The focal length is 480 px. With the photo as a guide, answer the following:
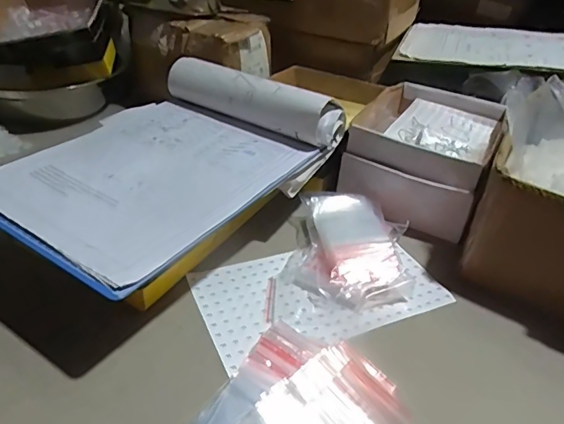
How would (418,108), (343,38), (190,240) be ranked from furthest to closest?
(343,38) → (418,108) → (190,240)

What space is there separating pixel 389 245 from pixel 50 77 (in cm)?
55.2

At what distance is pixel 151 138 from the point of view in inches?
20.60

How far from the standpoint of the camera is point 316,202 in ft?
1.786

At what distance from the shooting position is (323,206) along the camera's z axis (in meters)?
0.539

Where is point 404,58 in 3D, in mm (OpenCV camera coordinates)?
(208, -261, 813)

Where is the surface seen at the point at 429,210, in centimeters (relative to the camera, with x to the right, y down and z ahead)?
(16.8, -0.2, 54.5)

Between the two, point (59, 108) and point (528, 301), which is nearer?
point (528, 301)

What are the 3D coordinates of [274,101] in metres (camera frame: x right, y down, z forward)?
(-0.008, -0.121, 0.525)

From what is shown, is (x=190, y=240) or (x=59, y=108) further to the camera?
(x=59, y=108)

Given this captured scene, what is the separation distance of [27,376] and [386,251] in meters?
0.329

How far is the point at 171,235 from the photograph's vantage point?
0.389 m

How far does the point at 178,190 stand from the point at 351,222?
18.6 centimetres

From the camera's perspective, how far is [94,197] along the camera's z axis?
16.82 inches

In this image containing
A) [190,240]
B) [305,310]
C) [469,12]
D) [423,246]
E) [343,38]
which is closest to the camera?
[190,240]

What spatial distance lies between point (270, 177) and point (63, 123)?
431 mm

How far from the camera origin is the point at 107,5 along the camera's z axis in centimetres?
76.6

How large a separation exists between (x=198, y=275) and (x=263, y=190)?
105 mm

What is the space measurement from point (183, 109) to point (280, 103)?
13.6cm

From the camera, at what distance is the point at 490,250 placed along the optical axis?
0.466 meters

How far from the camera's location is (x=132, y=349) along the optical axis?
0.389 metres

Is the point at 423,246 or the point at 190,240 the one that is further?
the point at 423,246

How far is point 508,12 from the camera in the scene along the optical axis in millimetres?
1042
